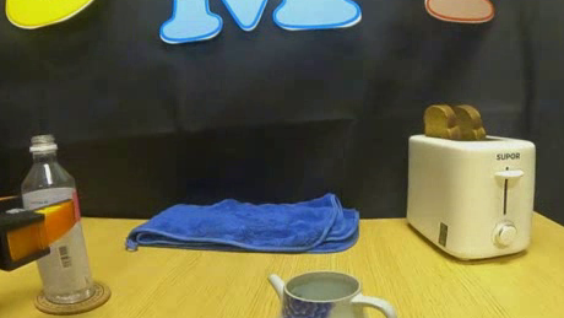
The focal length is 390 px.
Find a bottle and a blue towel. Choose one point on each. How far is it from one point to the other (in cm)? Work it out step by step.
Bottle: at (49, 184), depth ≈ 34.6 cm
Blue towel: at (310, 225), depth ≈ 57.6 cm
Offset across the image ≈ 29.0 cm
Depth offset = 57.6 - 34.6 = 23.0 cm
Straight-line distance = √(offset across the image² + depth offset²) = √(29.0² + 23.0²) = 37.0 cm
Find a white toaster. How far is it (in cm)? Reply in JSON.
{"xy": [468, 176], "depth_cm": 42.4}
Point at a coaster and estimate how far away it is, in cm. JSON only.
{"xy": [98, 298], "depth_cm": 38.3}
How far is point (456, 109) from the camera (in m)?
0.503
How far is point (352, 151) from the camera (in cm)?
66.5
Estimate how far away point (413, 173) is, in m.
0.600
